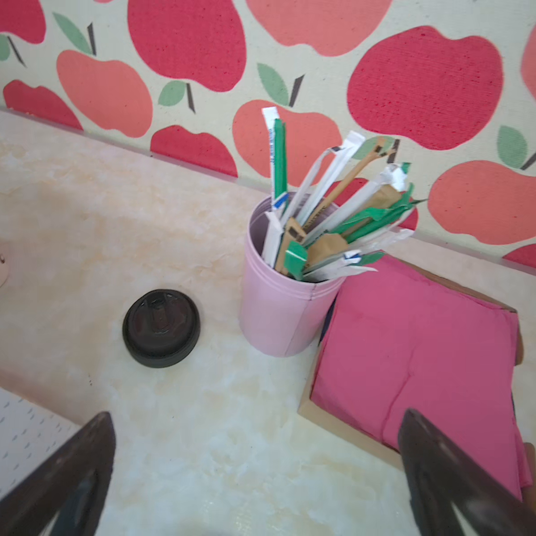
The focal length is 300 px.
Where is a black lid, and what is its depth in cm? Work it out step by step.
Pixel: (160, 322)
Edge pixels: (140, 298), (183, 358)
Span in the image = √((183 - 140)² + (358 - 298)²) = 74 px
Real span ≈ 8.5 cm
Distance from the camera = focal length · real span / span in the image = 300 · 8.5 / 74 = 34.5 cm
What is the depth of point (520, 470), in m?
0.281
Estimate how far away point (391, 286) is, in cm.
39.4
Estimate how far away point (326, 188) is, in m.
0.281
